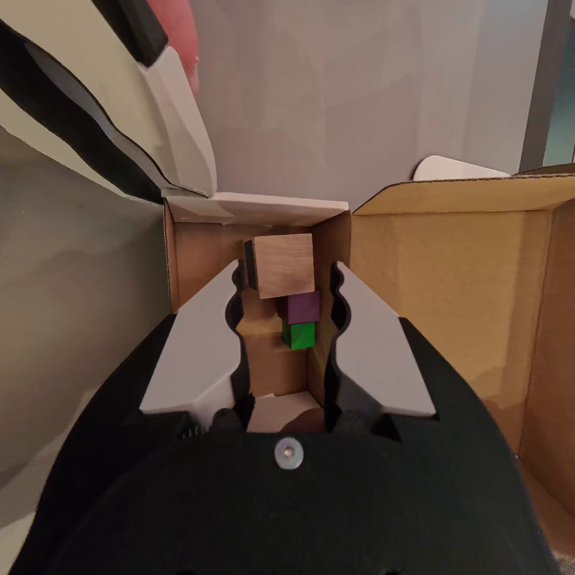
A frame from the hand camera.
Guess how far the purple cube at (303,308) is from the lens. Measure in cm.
17.7cm.
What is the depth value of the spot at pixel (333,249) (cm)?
16.7cm.
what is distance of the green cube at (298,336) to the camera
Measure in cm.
18.4cm.
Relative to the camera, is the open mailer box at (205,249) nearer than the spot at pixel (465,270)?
No.
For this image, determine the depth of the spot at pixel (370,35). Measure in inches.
7.8in.
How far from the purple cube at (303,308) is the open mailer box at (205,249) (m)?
0.083m.
